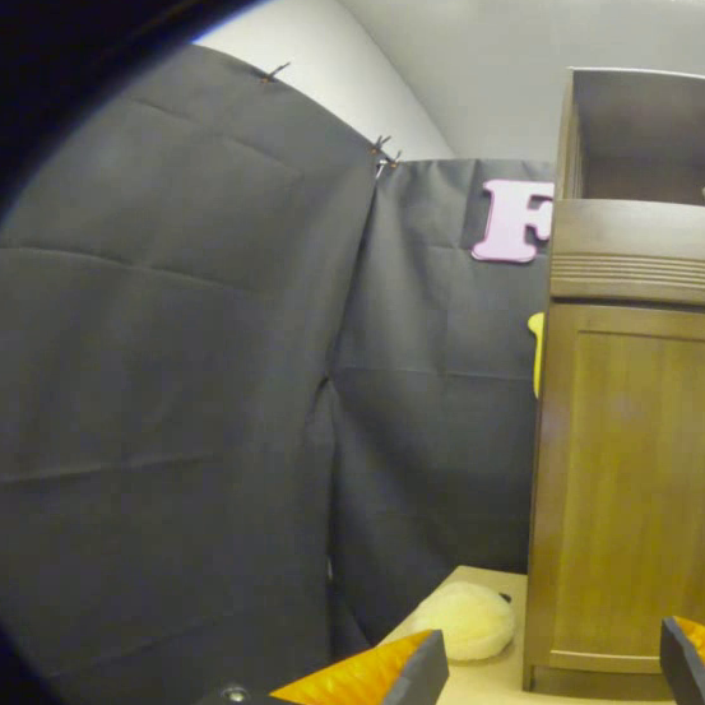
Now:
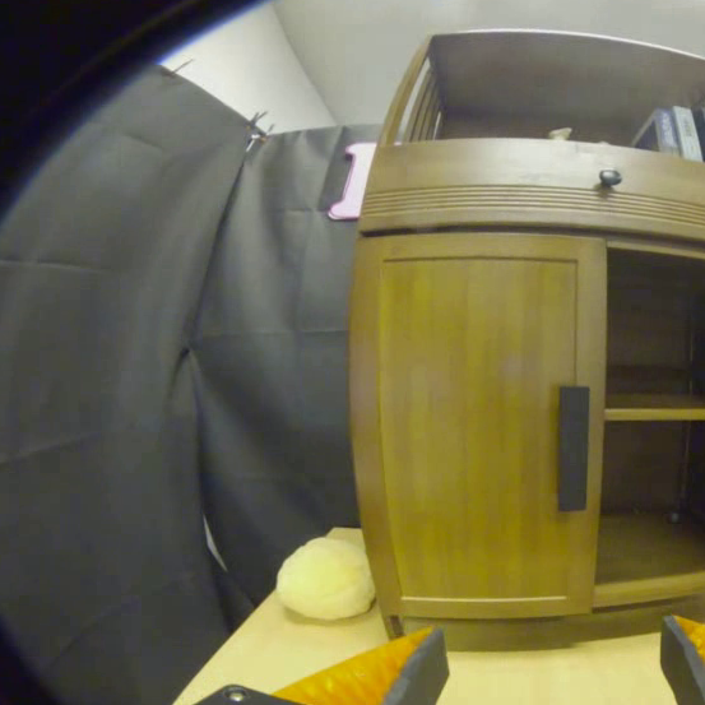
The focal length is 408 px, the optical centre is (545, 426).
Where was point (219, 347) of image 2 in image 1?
[360, 380]
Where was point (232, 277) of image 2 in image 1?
[372, 307]
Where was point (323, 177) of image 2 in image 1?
[462, 214]
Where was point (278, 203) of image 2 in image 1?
[418, 236]
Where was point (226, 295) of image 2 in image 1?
[366, 323]
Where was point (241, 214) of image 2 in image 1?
[380, 245]
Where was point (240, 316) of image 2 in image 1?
[379, 344]
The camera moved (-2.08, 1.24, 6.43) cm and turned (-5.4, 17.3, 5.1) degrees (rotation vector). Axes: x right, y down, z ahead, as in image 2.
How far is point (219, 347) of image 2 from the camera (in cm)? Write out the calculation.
Same point in image 1: (360, 380)
Lens distortion: too large to triangulate
Depth ≈ 67.3 cm
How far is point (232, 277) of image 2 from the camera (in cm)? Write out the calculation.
Same point in image 1: (372, 307)
Lens distortion: too large to triangulate
Depth ≈ 65.3 cm
